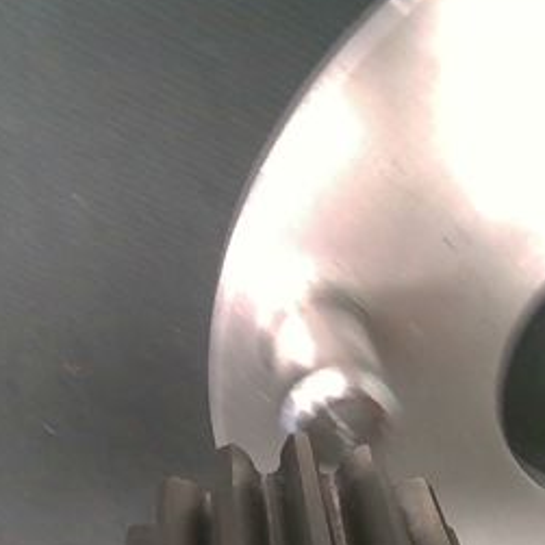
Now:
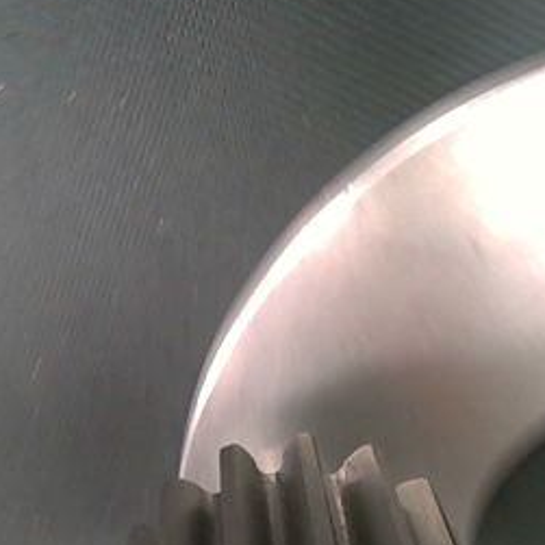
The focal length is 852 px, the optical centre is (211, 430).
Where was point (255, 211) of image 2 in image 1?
[286, 43]
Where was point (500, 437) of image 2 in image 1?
[527, 278]
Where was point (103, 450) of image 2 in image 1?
[131, 300]
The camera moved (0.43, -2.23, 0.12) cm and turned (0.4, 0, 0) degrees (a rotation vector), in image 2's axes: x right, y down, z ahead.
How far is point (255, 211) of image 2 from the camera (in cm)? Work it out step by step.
Same point in image 1: (286, 43)
Lens distortion: small
Without the rotation = (286, 43) rotated by (-0.4, 0, 0) degrees = (286, 50)
Disparity in y = 50 − 211 = -161 px
Pixels from centre = 50 − 430 = -380 px
Depth = (focal length × move down − pixels from centre × move ahead) ÷ disparity = (852 × (-2.23) − (-380) × 0.12) ÷ (-161) = (-1899.96 − (-45.6)) ÷ (-161) = -1854.36 ÷ (-161) = 11.5 cm
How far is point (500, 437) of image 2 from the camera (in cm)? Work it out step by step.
Same point in image 1: (527, 278)
Lens distortion: small
Without the rotation = (527, 278) rotated by (-0.4, 0, 0) degrees = (527, 284)
Disparity in y = 284 − 437 = -153 px
Pixels from centre = 284 − 430 = -146 px
Depth = (focal length × move down − pixels from centre × move ahead) ÷ disparity = (852 × (-2.23) − (-146) × 0.12) ÷ (-153) = (-1899.96 − (-17.52)) ÷ (-153) = -1882.44 ÷ (-153) = 12.3 cm
